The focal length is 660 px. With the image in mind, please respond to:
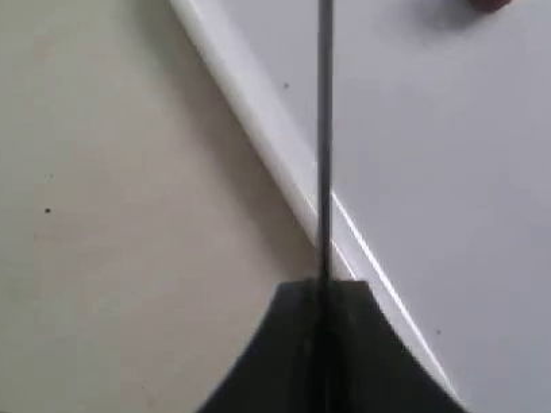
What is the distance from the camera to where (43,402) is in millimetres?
225

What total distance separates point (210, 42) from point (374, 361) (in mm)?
185

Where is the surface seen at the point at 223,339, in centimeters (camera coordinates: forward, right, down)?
(23.3, -1.8, 4.5)

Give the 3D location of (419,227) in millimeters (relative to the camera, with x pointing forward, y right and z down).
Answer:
(245, 53, 8)

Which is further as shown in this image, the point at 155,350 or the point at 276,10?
the point at 276,10

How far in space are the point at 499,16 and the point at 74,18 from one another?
16.8 centimetres

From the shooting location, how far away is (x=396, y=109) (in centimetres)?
25.4

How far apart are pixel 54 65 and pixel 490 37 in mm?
171

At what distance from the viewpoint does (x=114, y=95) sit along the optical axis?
0.248 meters

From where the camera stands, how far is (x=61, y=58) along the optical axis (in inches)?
9.83

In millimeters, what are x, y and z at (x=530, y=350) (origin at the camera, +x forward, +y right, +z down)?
(238, 91, 51)

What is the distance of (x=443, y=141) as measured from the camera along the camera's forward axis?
25.2 centimetres

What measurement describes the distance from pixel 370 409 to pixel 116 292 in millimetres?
169

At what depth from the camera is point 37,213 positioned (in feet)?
0.778

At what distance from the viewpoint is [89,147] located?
243 mm

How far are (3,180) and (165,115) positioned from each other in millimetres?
60

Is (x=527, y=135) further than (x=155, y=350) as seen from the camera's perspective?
Yes

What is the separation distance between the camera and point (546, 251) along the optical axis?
9.69 inches

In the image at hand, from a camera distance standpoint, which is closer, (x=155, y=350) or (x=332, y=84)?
(x=155, y=350)

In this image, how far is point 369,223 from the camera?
9.60 inches
